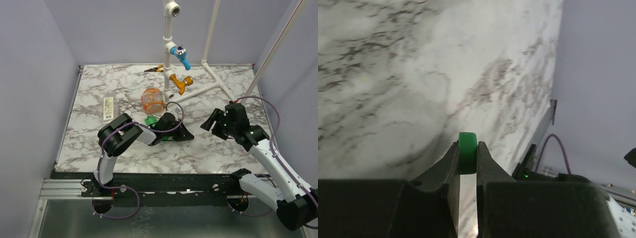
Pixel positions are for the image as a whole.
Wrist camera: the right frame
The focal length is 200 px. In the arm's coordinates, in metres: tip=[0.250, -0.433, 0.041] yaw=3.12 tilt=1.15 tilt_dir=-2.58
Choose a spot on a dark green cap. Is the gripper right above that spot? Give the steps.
Dark green cap: at (467, 157)
Where the gripper would land: (450, 141)
Offset right in the image ≈ -0.018 m, after correcting for the viewing angle (in raw pixels, the point is right of the landing spot)
Offset up in the image ≈ 0.002 m
Image right, in the arm's axes = (cos(yaw), sin(yaw)) = (cos(3.12), sin(3.12)) = (-1.000, 0.022)
Image up, in the arm's axes = (-sin(yaw), cos(yaw)) = (-0.022, -1.000)
Move = offset right × image right + offset up × image up = -0.018 × (-1.000, 0.022) + 0.002 × (-0.022, -1.000) = (0.018, -0.002) m
New position = tip + move = (0.250, -0.433) + (0.018, -0.002) = (0.268, -0.435) m
Distance to move = √(0.018² + (-0.002)²) = 0.018 m
Lined up (within 0.02 m)? 0.018 < 0.02, so yes
